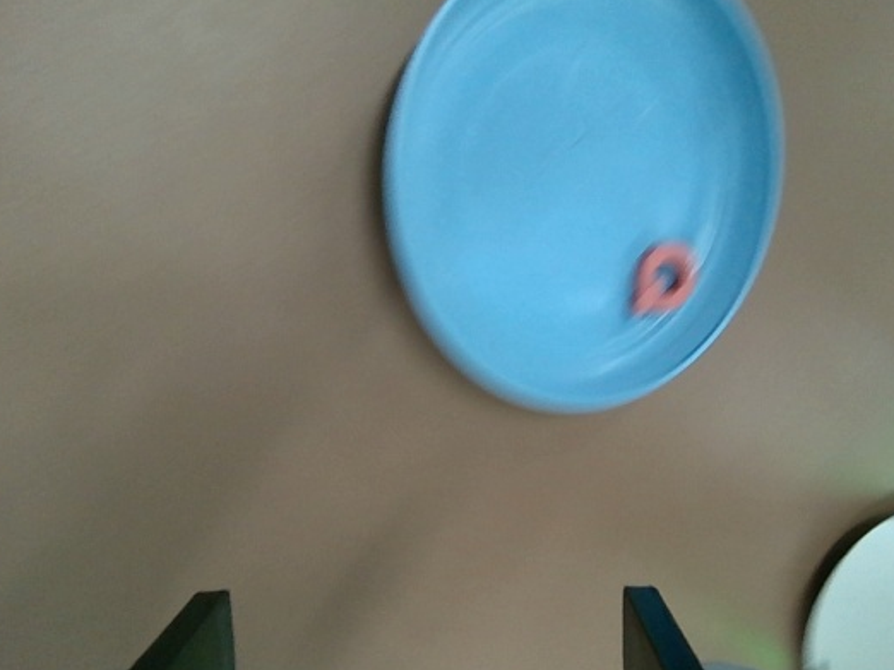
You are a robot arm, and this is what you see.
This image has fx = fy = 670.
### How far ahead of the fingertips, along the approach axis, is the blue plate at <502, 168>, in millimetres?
135 mm

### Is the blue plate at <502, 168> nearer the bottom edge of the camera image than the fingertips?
no

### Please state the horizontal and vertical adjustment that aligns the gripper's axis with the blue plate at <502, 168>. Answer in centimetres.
right 2.5 cm, then up 12.6 cm

